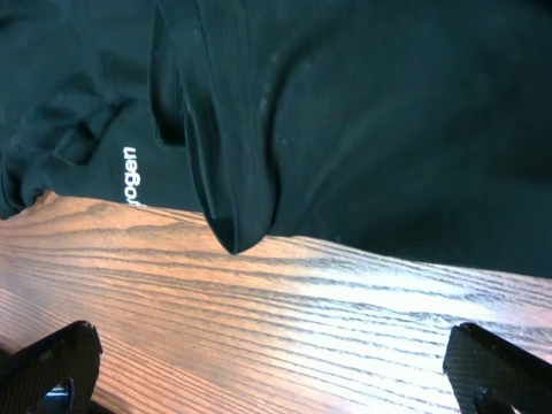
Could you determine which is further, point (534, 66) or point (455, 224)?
point (455, 224)

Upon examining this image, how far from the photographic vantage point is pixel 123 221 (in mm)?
273

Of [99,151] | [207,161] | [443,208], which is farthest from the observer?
[99,151]

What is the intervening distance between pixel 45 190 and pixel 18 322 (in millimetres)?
171

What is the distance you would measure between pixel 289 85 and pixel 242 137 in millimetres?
37

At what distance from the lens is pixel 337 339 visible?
0.711 feet

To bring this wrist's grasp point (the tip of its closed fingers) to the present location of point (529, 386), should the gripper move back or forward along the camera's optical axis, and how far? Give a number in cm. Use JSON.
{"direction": "back", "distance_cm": 2.9}

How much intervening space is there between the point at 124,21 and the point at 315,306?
193 millimetres

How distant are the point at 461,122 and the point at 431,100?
0.016m

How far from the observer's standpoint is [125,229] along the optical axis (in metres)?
0.275

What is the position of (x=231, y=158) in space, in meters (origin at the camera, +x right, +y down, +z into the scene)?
(-0.024, -0.027, 0.206)

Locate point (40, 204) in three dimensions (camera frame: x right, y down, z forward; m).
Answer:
(-0.201, -0.002, 0.314)

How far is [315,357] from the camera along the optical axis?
0.226 metres

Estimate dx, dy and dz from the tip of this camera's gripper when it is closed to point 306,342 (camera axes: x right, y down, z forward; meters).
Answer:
(0.020, 0.048, 0.132)

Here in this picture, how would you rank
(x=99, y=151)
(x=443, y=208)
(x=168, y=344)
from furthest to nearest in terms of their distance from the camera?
1. (x=168, y=344)
2. (x=99, y=151)
3. (x=443, y=208)

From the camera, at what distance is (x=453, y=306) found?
18.3cm

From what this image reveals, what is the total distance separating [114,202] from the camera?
273mm

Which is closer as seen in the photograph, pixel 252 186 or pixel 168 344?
pixel 252 186

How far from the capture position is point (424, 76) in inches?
6.35

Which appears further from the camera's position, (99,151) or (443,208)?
(99,151)

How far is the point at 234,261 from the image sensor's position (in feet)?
0.776

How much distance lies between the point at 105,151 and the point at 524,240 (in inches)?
9.51

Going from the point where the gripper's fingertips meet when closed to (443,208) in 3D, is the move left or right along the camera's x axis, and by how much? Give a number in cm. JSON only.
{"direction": "right", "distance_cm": 7.7}

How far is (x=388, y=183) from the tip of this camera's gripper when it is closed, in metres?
0.110

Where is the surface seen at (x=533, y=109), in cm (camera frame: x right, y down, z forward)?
(10.3, -3.9, 14.9)

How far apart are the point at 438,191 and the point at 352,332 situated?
0.308 feet

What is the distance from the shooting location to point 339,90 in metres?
0.178
